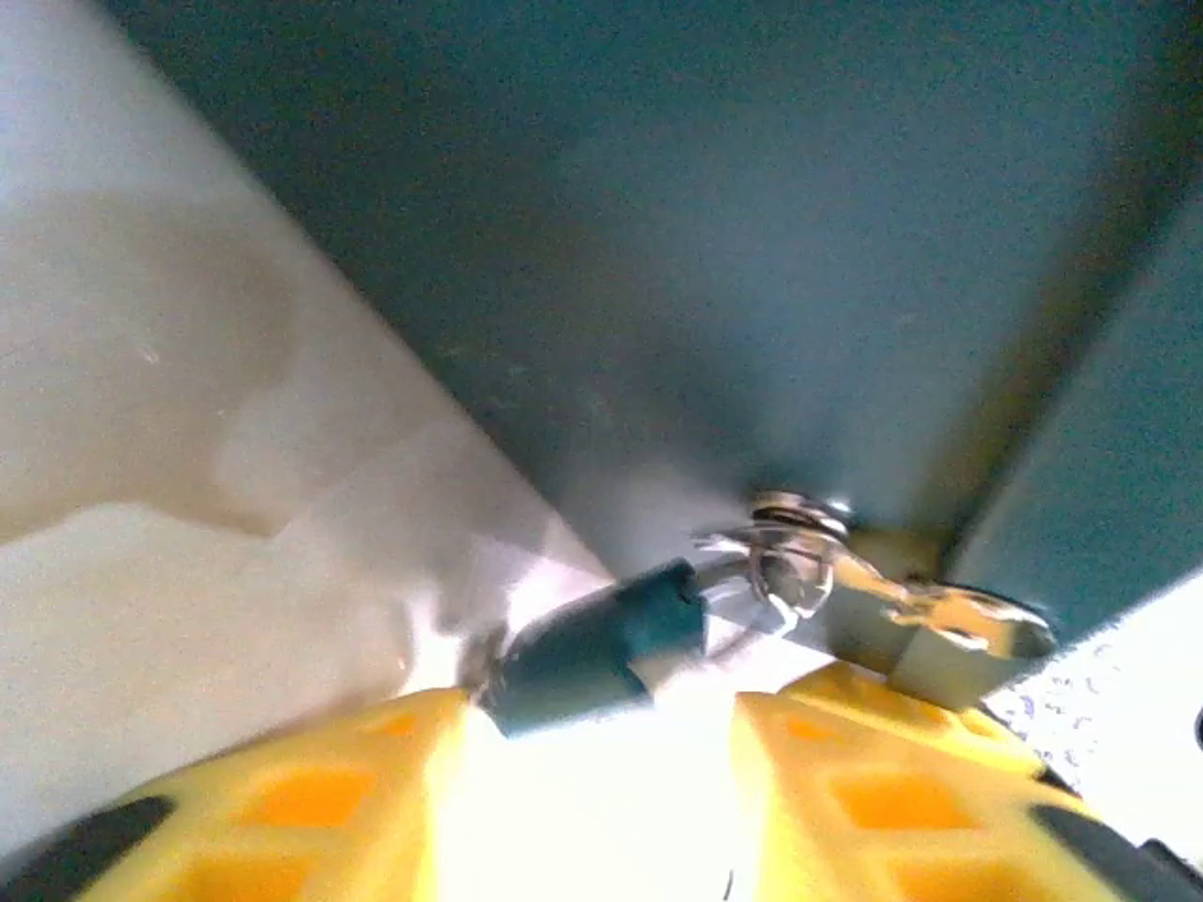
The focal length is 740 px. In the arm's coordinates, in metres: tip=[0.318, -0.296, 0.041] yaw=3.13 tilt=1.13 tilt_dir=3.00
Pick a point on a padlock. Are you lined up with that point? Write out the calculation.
Padlock: at (589, 651)
Where the gripper would land if lowered straight down: (423, 656)
Offset right in the picture ≈ 0.007 m
Offset up in the picture ≈ 0.005 m
Picture right, in the arm's axes = (cos(yaw), sin(yaw)) = (cos(3.13), sin(3.13)) = (-1.000, 0.012)
Picture up, in the arm's axes = (-sin(yaw), cos(yaw)) = (-0.012, -1.000)
Move = offset right × picture right + offset up × picture up = 0.007 × (-1.000, 0.012) + 0.005 × (-0.012, -1.000) = (-0.007, -0.005) m
New position = tip + move = (0.318, -0.296) + (-0.007, -0.005) = (0.311, -0.301) m
Length of the move = √((-0.007)² + (-0.005)²) = 0.009 m
Lined up (within 0.02 m)? 0.009 < 0.02, so yes
